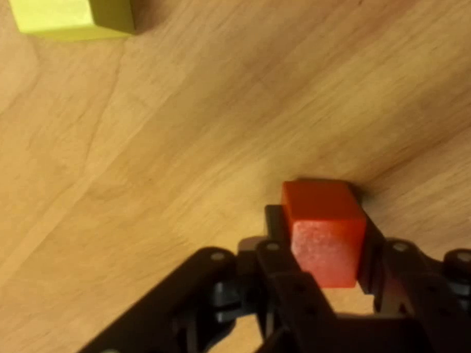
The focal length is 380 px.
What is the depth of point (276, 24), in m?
0.144
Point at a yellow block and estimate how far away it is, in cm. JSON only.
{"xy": [60, 19], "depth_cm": 13.7}
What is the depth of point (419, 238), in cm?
16.6
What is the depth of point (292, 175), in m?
0.170
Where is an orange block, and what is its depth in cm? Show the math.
Pixel: (326, 217)
Endpoints: (290, 234), (364, 234)
Span in the image = 364 - 290 = 74 px
True span ~ 2.7 cm
Depth = focal length * true span / span in the image = 380 * 2.7 / 74 = 13.9 cm
